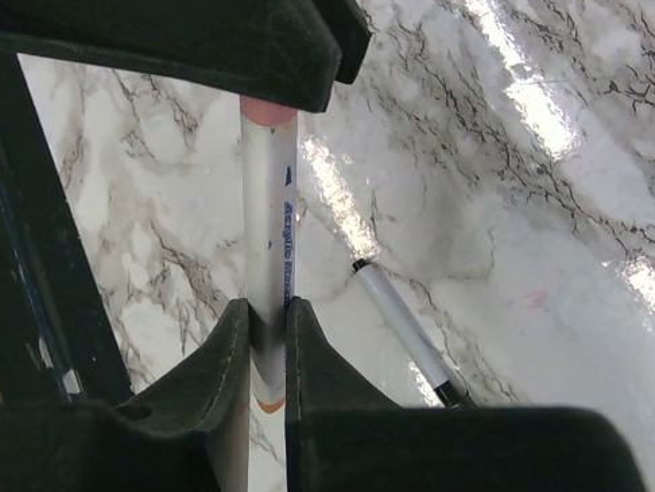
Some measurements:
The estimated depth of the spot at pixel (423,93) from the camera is 263 millimetres.
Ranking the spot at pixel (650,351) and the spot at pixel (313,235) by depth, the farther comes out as the spot at pixel (313,235).
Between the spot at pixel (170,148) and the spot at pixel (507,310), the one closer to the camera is the spot at pixel (507,310).
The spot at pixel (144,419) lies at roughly 69 millimetres from the camera.
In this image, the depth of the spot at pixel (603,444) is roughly 33 millimetres.
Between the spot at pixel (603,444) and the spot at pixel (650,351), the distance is 229 millimetres.
